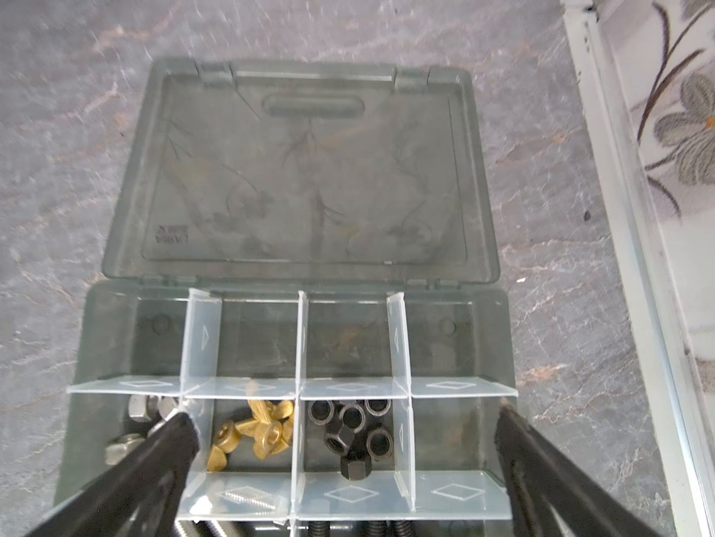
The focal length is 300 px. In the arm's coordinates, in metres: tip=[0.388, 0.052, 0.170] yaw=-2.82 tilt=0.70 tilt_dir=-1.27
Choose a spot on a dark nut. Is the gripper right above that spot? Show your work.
Dark nut: pixel (338, 433)
Where the gripper would land: (341, 381)
Offset right in the picture: about -0.001 m
Offset up in the picture: about -0.034 m
Picture right, in the arm's axes = (cos(yaw), sin(yaw)) = (cos(-2.82), sin(-2.82)) = (-0.949, -0.316)
Picture up, in the arm's axes = (-sin(yaw), cos(yaw)) = (0.316, -0.949)
Move = offset right * picture right + offset up * picture up = -0.001 * (-0.949, -0.316) + (-0.034) * (0.316, -0.949) = (-0.010, 0.033) m
Target = tip + move = (0.388, 0.052) + (-0.010, 0.033) = (0.378, 0.085) m
Distance to move = sqrt((-0.010)^2 + 0.033^2) = 0.034 m
Lined up (within 0.02 m)? 0.034 >= 0.02, so no
